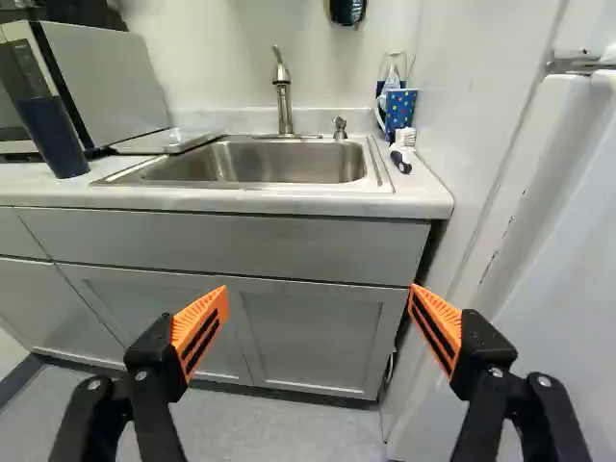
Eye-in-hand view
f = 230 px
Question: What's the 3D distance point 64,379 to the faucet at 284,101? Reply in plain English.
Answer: roughly 138.9 cm

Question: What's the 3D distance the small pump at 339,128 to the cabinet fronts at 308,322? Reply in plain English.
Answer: roughly 64.1 cm

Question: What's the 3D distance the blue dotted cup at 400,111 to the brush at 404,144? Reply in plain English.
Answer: roughly 12.1 cm

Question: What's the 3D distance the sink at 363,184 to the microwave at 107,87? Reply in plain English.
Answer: roughly 80.5 cm

